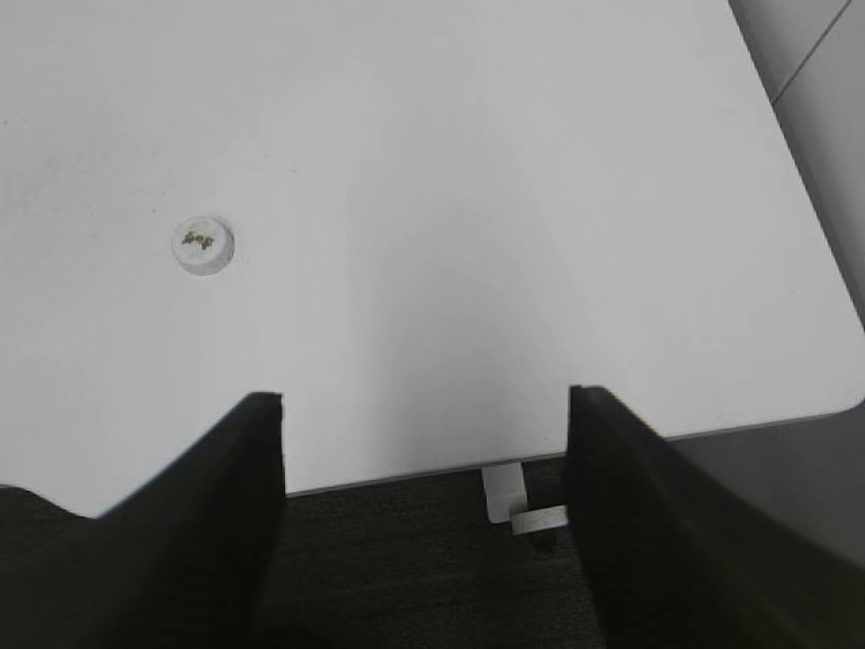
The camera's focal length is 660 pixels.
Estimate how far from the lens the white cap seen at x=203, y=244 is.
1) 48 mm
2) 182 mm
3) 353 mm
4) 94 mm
3
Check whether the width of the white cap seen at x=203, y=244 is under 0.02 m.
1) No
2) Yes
1
